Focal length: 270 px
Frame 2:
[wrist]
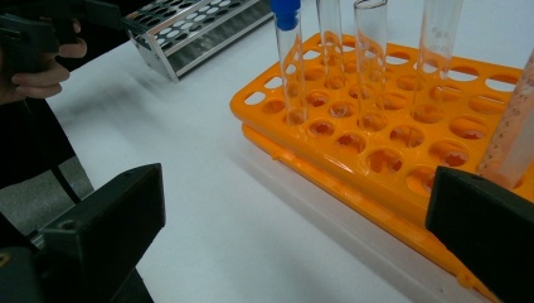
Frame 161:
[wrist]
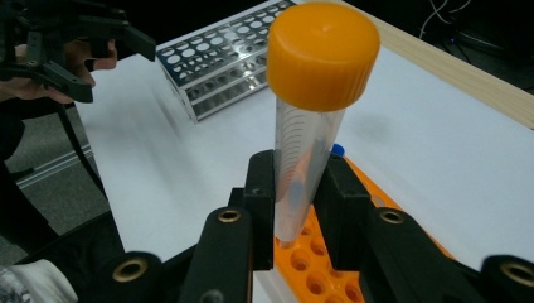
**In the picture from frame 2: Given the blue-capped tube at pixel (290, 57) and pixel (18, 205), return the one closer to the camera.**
the blue-capped tube at pixel (290, 57)

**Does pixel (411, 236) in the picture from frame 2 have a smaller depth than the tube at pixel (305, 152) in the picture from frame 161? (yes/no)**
no

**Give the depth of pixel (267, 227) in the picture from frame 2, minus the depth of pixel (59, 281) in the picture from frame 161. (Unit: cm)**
-18.9 cm

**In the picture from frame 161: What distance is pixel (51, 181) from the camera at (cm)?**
121.5 cm

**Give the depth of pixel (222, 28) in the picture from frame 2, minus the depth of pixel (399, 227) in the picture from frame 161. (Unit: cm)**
31.9 cm

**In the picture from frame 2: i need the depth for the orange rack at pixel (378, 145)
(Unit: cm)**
15.4 cm

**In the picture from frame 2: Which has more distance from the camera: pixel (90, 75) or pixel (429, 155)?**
pixel (90, 75)

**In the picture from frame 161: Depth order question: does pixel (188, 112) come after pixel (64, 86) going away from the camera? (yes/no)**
yes

